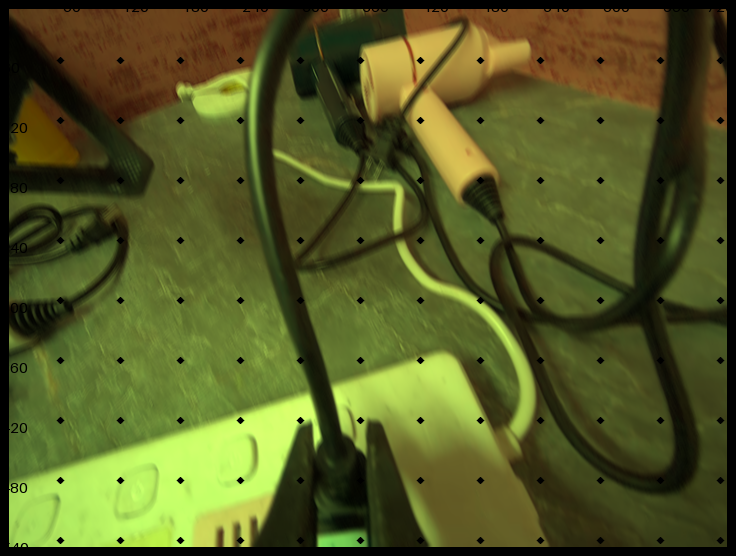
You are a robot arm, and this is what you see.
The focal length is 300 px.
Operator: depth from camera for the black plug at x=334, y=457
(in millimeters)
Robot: 76
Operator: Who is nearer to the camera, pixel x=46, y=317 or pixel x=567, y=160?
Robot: pixel x=46, y=317
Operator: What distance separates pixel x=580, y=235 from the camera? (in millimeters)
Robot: 217
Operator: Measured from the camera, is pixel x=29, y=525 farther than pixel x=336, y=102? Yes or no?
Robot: no
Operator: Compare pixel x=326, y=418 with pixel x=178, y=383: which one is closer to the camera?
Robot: pixel x=326, y=418
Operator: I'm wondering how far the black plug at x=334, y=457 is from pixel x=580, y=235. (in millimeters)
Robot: 218
